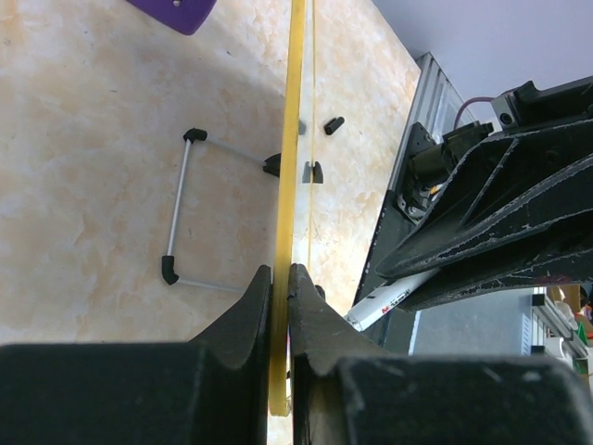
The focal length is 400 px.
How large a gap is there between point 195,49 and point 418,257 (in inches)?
14.57

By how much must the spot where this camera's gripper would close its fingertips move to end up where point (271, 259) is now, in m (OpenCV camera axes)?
(-0.022, 0.021, 0.289)

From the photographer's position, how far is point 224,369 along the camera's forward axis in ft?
0.136

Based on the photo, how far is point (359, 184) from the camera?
57.9cm

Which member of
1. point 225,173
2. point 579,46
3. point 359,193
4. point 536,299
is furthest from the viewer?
point 536,299

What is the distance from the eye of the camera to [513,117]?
0.177m

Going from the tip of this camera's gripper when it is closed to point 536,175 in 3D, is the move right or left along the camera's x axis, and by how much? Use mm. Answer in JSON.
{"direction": "right", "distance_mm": 102}

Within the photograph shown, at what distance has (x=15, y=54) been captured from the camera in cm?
30.5

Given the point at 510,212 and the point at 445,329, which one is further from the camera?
the point at 445,329

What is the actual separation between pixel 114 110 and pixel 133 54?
0.219ft

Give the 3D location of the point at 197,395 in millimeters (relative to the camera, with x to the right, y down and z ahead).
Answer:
(-8, 14, 31)

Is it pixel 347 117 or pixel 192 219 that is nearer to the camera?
pixel 192 219

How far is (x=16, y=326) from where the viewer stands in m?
0.268

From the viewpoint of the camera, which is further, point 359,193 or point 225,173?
point 359,193

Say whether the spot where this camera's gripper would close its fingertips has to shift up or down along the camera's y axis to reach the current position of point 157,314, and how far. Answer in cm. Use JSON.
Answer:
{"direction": "down", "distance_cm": 6.0}

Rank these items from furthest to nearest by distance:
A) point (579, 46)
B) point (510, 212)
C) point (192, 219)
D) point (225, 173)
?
point (579, 46) → point (225, 173) → point (192, 219) → point (510, 212)

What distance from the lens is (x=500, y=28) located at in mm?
763

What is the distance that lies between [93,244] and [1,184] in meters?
0.076

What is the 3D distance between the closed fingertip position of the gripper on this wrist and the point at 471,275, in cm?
7.3

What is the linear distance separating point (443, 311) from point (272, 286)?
592 mm

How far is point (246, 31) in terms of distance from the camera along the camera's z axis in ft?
1.601

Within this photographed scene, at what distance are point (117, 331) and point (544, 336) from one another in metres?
0.939

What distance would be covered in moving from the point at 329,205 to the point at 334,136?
0.106 m

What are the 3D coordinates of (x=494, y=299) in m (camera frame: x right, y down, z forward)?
(0.381, 0.150, 0.783)

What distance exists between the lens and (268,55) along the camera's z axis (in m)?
0.506

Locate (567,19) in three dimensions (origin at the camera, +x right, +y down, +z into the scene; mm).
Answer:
(480, -359, 720)

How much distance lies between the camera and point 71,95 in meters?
0.328
